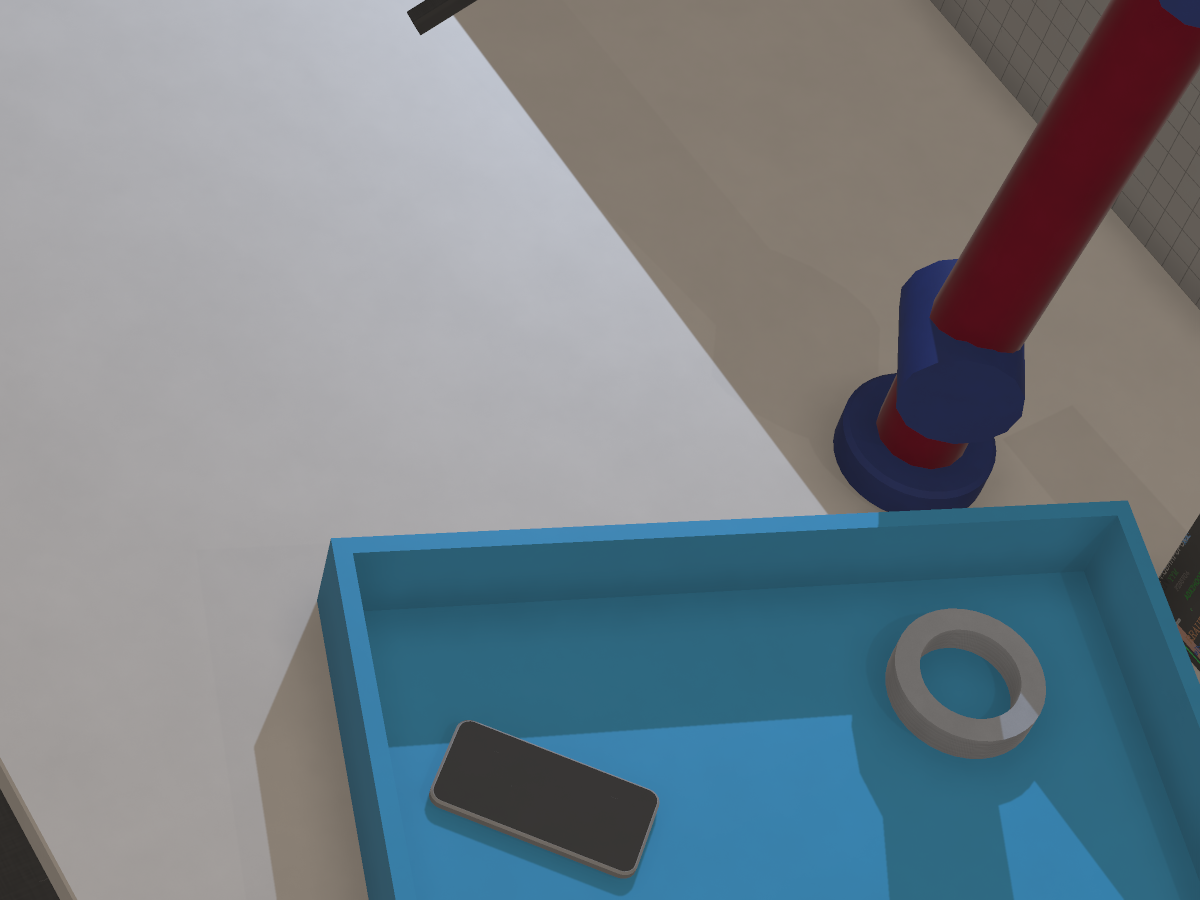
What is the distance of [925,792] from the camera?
1888 millimetres

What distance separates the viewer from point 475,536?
1.853 meters

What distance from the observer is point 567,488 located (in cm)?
199.2

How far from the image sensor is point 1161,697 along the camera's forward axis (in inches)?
76.13

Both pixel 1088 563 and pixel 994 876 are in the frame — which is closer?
pixel 994 876

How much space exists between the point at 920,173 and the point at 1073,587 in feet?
1.401

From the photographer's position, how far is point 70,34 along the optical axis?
217.0 cm

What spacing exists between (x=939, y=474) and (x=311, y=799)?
0.552m

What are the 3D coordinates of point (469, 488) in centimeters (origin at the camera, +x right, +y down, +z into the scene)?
(-9.6, 2.8, 197.2)

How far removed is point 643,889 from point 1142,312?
731 millimetres

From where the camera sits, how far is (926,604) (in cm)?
199.1

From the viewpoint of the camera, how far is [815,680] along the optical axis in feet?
6.325

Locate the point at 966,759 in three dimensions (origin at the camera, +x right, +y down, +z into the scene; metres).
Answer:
(0.260, 0.220, 1.913)

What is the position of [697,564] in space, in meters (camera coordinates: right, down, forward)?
(0.070, 0.082, 1.923)

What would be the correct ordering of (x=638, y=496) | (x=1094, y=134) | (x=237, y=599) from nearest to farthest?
(x=1094, y=134)
(x=237, y=599)
(x=638, y=496)

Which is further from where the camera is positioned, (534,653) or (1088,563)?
(1088,563)

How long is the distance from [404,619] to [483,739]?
11.2 centimetres

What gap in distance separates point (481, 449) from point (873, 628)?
12.49 inches

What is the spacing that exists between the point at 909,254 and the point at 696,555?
0.426 meters

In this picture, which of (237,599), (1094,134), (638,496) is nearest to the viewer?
(1094,134)

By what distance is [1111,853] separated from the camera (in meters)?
1.890

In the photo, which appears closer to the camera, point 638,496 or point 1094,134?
point 1094,134

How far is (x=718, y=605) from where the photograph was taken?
6.400ft
